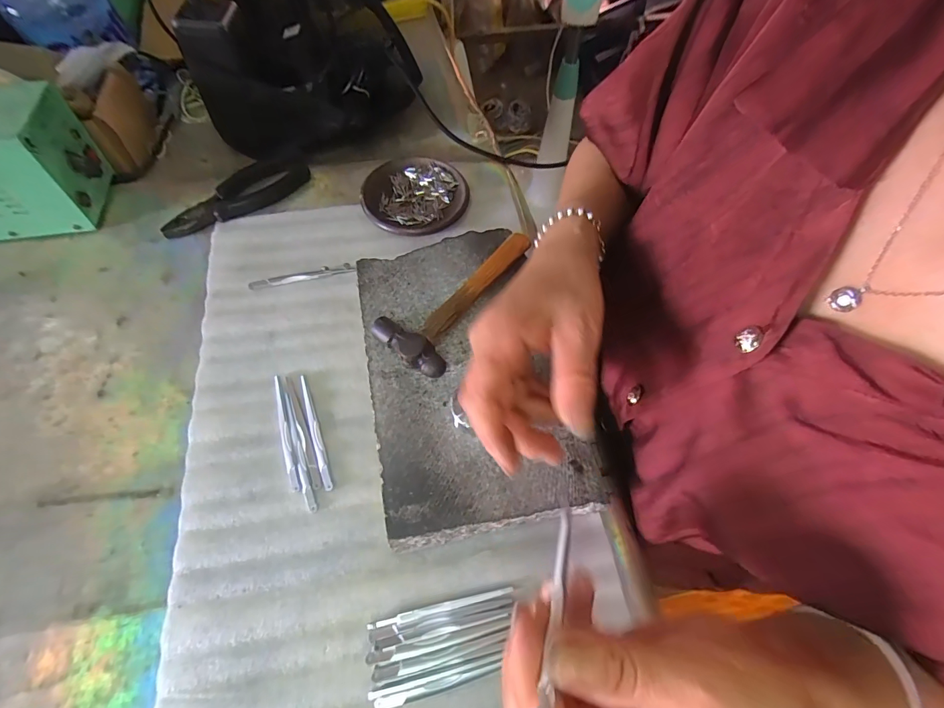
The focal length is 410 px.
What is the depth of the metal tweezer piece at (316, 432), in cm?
34.4
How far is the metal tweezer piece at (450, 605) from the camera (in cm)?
29.4
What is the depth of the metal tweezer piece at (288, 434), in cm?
34.3
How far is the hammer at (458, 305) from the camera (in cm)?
33.4
